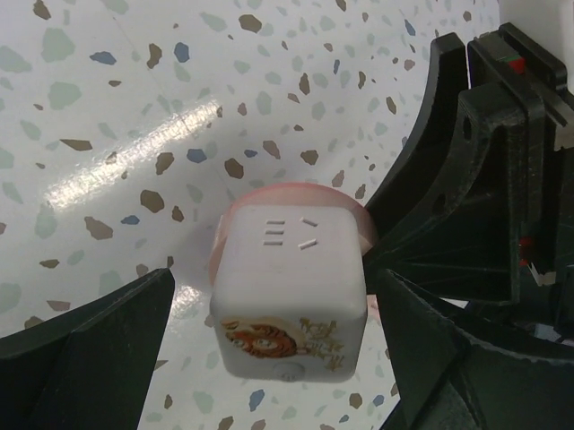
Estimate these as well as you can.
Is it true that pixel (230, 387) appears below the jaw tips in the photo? yes
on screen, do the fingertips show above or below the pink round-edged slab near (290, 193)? below
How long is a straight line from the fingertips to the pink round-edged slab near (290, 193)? ~0.048 m
